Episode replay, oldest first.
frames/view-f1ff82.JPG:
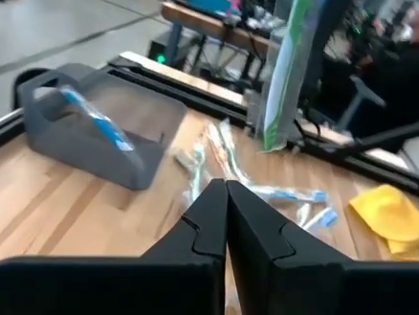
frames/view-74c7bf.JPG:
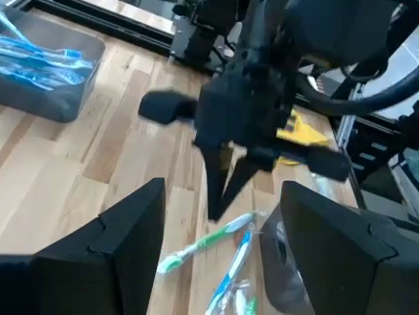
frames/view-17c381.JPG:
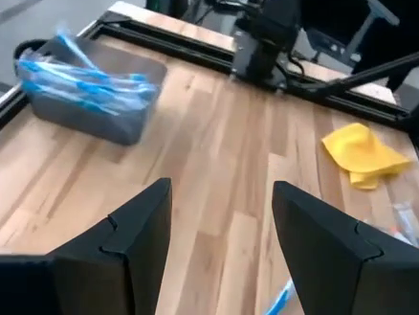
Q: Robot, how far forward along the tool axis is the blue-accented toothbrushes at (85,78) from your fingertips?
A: ~37.6 cm
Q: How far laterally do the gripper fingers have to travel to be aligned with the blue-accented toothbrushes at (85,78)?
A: 18.0 cm to the left
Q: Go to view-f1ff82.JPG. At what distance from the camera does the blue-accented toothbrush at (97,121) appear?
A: ~45.4 cm
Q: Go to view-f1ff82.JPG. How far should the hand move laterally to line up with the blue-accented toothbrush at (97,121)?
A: 15.8 cm to the left
